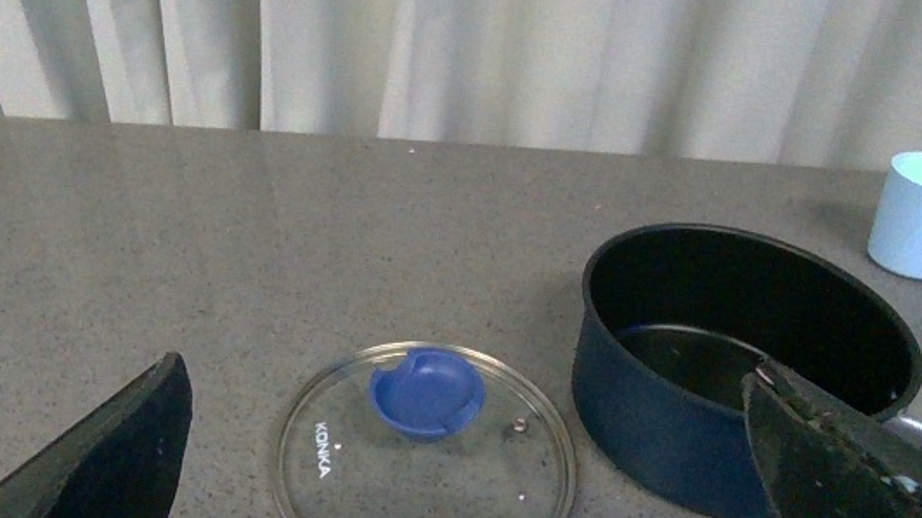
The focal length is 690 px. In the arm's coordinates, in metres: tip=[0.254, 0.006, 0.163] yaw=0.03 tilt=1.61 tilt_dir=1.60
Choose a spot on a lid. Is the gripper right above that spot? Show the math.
Lid: at (420, 511)
Going straight down, the gripper lands: below the picture
Gap right in the picture ≈ 0.010 m
Gap up in the picture ≈ 0.169 m
Picture right, in the arm's axes = (cos(yaw), sin(yaw)) = (cos(0.03), sin(0.03)) = (1.000, 0.030)
Picture up, in the arm's axes = (-sin(yaw), cos(yaw)) = (-0.030, 1.000)
Move = gap right * picture right + gap up * picture up = 0.010 * (1.000, 0.030) + 0.169 * (-0.030, 1.000) = (0.005, 0.169) m
Goal = tip + move = (0.254, 0.006) + (0.005, 0.169) = (0.259, 0.175) m
Length of the move = sqrt(0.005^2 + 0.169^2) = 0.169 m
Lined up (within 0.02 m)? 0.169 >= 0.02, so no
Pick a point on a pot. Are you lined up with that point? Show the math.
Pot: at (688, 304)
Going straight down, the gripper lands: below the picture
Gap right in the picture ≈ 0.195 m
Gap up in the picture ≈ 0.312 m
Picture right, in the arm's axes = (cos(yaw), sin(yaw)) = (cos(0.03), sin(0.03)) = (1.000, 0.030)
Picture up, in the arm's axes = (-sin(yaw), cos(yaw)) = (-0.030, 1.000)
Move = gap right * picture right + gap up * picture up = 0.195 * (1.000, 0.030) + 0.312 * (-0.030, 1.000) = (0.186, 0.318) m
Goal = tip + move = (0.254, 0.006) + (0.186, 0.318) = (0.440, 0.324) m
Length of the move = sqrt(0.186^2 + 0.318^2) = 0.368 m
Lined up (within 0.02 m)? 0.368 >= 0.02, so no
